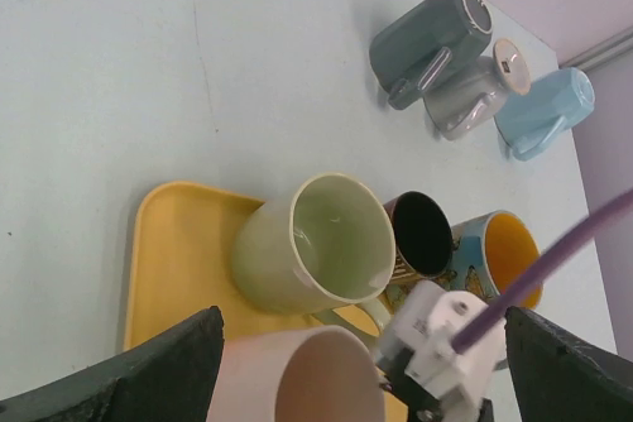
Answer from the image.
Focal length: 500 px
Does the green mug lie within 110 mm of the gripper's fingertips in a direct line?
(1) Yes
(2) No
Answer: 2
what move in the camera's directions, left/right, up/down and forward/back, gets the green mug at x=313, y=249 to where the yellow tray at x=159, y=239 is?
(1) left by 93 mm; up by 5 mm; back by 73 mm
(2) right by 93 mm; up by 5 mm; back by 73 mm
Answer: 1
